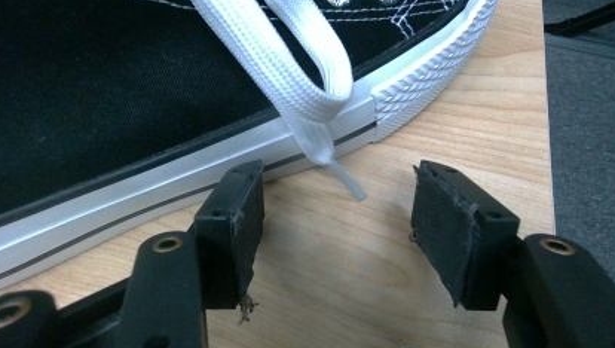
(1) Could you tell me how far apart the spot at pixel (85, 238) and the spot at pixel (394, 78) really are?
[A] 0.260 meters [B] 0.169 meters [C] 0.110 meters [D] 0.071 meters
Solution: C
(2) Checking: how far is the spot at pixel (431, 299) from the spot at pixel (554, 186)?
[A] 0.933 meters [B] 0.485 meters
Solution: A
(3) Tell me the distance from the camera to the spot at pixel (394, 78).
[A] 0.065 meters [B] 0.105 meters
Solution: B
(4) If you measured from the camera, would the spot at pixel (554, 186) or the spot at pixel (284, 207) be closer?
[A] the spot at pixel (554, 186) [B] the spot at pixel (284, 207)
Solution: B
